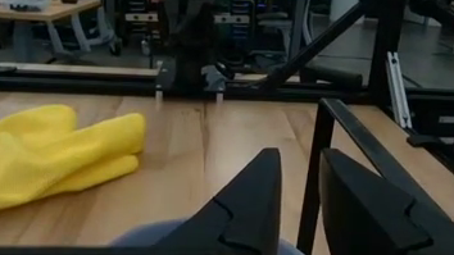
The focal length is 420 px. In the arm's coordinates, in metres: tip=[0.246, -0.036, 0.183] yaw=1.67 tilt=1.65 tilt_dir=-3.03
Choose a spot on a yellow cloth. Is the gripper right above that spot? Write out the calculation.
Yellow cloth: pixel (28, 159)
Where the gripper would land: below the image
Error right in the image ≈ -0.237 m
Error up in the image ≈ 0.275 m
Image right, in the arm's axes = (cos(yaw), sin(yaw)) = (cos(1.67), sin(1.67)) = (-0.099, 0.995)
Image up, in the arm's axes = (-sin(yaw), cos(yaw)) = (-0.995, -0.099)
Move = error right * image right + error up * image up = -0.237 * (-0.099, 0.995) + 0.275 * (-0.995, -0.099) = (-0.250, -0.263) m
Goal = tip + move = (0.246, -0.036) + (-0.250, -0.263) = (-0.004, -0.299) m
Length of the move = sqrt((-0.250)^2 + (-0.263)^2) = 0.363 m
Lined up (within 0.02 m)? 0.363 >= 0.02, so no
